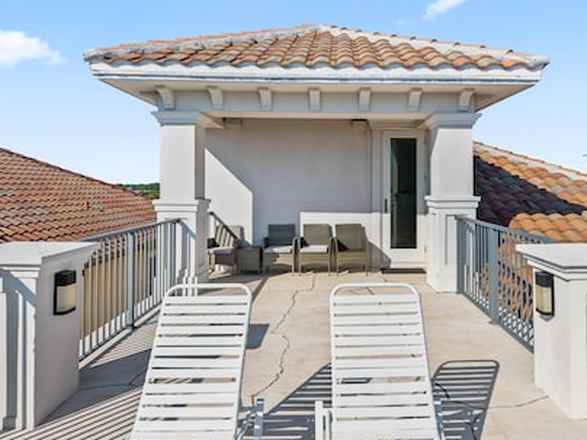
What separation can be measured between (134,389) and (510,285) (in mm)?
3562

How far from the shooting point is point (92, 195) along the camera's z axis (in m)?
19.9

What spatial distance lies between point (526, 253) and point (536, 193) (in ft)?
23.1

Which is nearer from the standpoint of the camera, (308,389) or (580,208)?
(308,389)

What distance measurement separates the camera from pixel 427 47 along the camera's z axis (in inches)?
281

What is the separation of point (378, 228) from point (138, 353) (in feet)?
16.3

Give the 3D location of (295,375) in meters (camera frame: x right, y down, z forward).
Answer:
(0.03, 1.20, 4.03)

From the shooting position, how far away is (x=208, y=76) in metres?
6.19

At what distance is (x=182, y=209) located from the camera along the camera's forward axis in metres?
6.93

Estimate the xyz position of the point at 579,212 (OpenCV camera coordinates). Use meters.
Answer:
(5.46, -0.14, 9.20)

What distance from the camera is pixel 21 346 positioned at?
331 cm

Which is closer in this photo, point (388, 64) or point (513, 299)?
point (513, 299)

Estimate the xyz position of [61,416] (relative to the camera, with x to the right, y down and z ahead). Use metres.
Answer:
(-1.47, 1.25, 3.49)

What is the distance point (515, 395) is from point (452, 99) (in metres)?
4.32

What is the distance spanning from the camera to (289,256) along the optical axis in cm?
849

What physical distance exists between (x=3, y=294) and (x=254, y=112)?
14.0ft

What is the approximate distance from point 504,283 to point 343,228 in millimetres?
3623

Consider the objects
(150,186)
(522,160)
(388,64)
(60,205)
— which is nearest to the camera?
(388,64)

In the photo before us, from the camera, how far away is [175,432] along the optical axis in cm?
280

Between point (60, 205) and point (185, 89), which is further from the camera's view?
point (60, 205)

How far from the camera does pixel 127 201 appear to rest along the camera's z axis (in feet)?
72.3

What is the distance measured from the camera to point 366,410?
2.82 metres

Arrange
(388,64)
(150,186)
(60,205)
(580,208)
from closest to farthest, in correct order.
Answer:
(388,64), (580,208), (60,205), (150,186)
